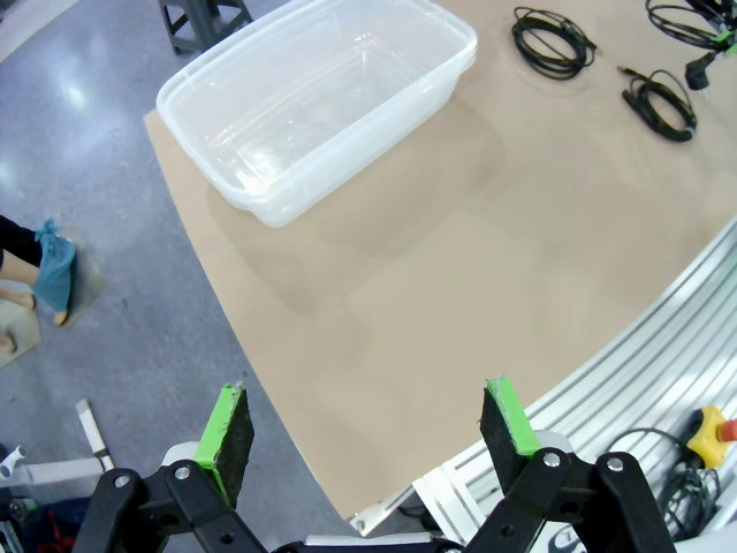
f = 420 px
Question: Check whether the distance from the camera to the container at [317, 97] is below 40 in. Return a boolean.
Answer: true

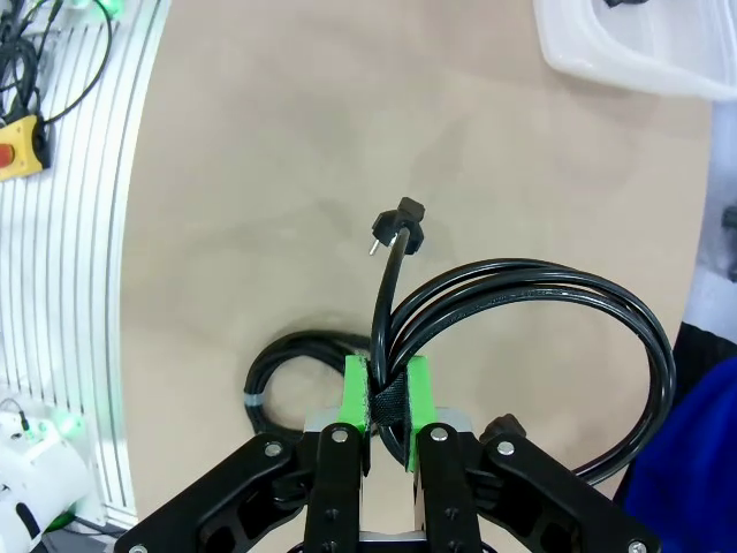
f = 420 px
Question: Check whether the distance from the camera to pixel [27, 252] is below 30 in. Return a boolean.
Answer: true

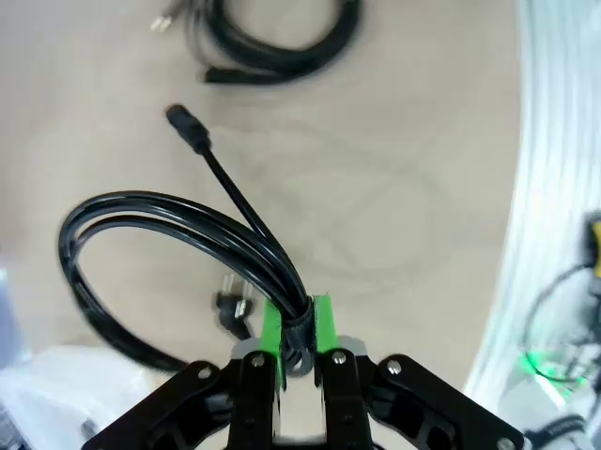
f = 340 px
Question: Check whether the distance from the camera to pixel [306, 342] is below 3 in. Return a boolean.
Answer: false

